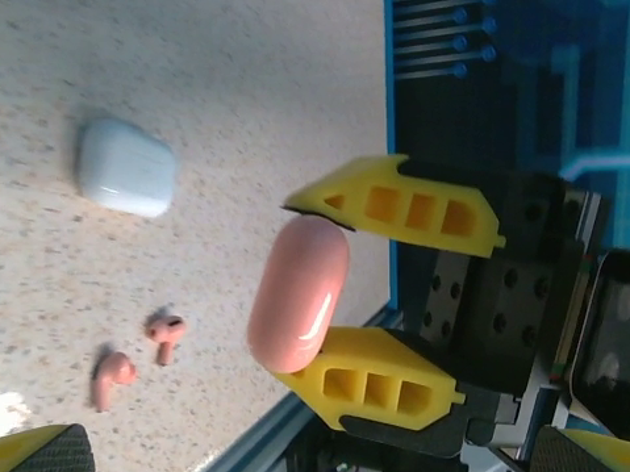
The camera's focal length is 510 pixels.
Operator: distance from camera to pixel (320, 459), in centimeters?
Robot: Approximately 50.3 cm.
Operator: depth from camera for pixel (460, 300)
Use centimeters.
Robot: Approximately 19.8 cm.
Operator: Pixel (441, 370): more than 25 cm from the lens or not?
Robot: No.
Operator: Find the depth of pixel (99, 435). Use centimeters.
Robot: Approximately 26.8 cm.
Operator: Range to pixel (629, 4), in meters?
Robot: Approximately 0.660 m.
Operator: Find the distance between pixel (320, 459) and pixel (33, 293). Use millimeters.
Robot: Approximately 361 mm.
